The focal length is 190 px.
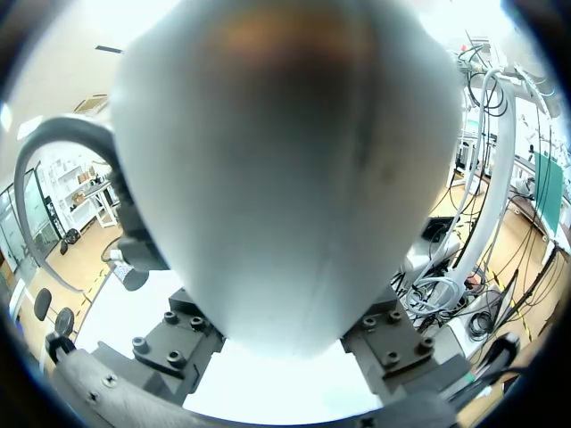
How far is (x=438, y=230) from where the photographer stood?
2.630 feet

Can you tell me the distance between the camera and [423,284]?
0.678m

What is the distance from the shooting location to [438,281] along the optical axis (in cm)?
76.5

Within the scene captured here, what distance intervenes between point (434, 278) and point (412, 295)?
5.91 inches

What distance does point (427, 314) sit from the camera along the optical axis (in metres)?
0.660

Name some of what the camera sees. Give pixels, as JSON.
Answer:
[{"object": "probe", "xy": [285, 178]}]

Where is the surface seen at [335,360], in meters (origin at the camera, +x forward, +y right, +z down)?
(0.166, 0.060, 0.185)

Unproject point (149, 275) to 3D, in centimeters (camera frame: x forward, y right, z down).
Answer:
(33.2, -31.1, 15.5)

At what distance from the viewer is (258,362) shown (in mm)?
179

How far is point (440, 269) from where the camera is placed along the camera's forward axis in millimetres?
747

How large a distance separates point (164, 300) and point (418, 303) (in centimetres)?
110.9

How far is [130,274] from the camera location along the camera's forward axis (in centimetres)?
32.4

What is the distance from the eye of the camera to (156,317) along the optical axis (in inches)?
9.18

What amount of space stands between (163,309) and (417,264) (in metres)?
1.013
